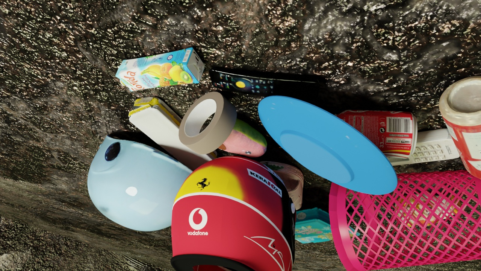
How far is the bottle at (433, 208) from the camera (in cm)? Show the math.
Edge pixels: (395, 207), (462, 203)
Actual size ≈ 12.7 cm
Size in the image = √((462 - 395)² + (207 - 203)²) = 67 px
Focal length ≈ 340 px
Depth = focal length × actual size / size in the image = 340 × 12.7 / 67 = 64.4 cm
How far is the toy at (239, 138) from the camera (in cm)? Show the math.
Edge pixels: (230, 132), (264, 154)
Actual size ≈ 6.7 cm
Size in the image = √((264 - 230)² + (154 - 132)²) = 40 px
Depth = focal length × actual size / size in the image = 340 × 6.7 / 40 = 57.0 cm
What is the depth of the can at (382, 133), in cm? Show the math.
Edge pixels: (336, 115), (415, 118)
Actual size ≈ 11.1 cm
Size in the image = √((415 - 336)² + (118 - 115)²) = 79 px
Depth = focal length × actual size / size in the image = 340 × 11.1 / 79 = 47.8 cm
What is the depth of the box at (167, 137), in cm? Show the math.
Edge pixels: (134, 100), (207, 161)
Actual size ≈ 17.7 cm
Size in the image = √((207 - 134)² + (161 - 100)²) = 95 px
Depth = focal length × actual size / size in the image = 340 × 17.7 / 95 = 63.3 cm
